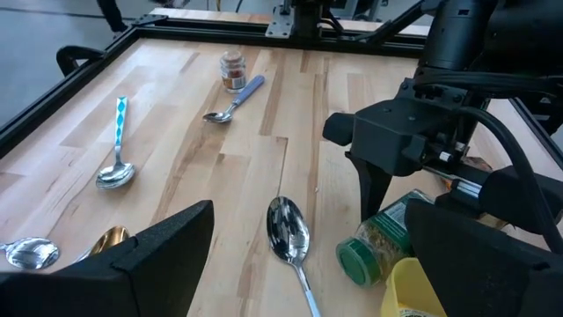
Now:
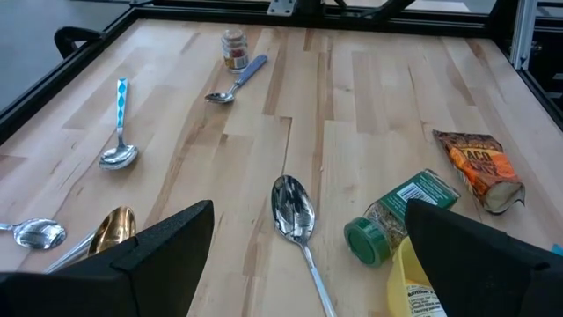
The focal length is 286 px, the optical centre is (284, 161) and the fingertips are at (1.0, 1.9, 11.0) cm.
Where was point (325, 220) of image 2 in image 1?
[319, 242]
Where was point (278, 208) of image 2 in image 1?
[273, 229]
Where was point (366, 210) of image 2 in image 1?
[356, 230]
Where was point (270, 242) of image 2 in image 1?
[265, 264]
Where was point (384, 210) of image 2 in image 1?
[373, 230]
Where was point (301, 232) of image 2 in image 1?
[295, 254]
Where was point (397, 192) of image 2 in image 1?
[385, 211]
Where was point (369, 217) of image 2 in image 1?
[359, 238]
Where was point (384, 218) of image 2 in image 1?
[374, 238]
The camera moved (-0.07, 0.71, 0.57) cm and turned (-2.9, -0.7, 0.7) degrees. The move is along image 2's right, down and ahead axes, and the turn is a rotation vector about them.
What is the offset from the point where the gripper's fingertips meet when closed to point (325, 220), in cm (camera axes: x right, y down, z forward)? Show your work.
Match in image 1: (319, 242)
Lens distortion: small
With the camera's turn undone = (319, 242) rotated by (2.9, 0.7, -0.7) degrees = (323, 226)
Disparity in y = 226 − 220 = 6 px, too small to triangulate
Depth ≈ 29.1 cm
Right of the camera = (x − centre x) × depth / focal length = (325 − 284) × 29.1 / 286 = 4.2 cm
Down from the camera = (y − centre y) × depth / focal length = (220 − 161) × 29.1 / 286 = 6.0 cm
Offset = (right, down, depth) − fingertips = (4.2, 6.0, 29.1) − (1.0, 1.9, 11.0) = (3.2, 4.1, 18.1) cm
Between the fingers? no
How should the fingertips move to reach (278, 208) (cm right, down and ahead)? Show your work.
Match in image 1: (273, 229)
Lens distortion: small
With the camera's turn undone = (273, 229) rotated by (2.9, 0.7, -0.7) degrees = (277, 214)
Disparity in y = 214 − 208 = 6 px, too small to triangulate
Depth ≈ 27.7 cm
Right of the camera = (x − centre x) × depth / focal length = (278 − 284) × 27.7 / 286 = -0.6 cm
Down from the camera = (y − centre y) × depth / focal length = (208 − 161) × 27.7 / 286 = 4.6 cm
Offset = (right, down, depth) − fingertips = (-0.6, 4.6, 27.7) − (1.0, 1.9, 11.0) = (-1.6, 2.7, 16.7) cm
Between the fingers? no
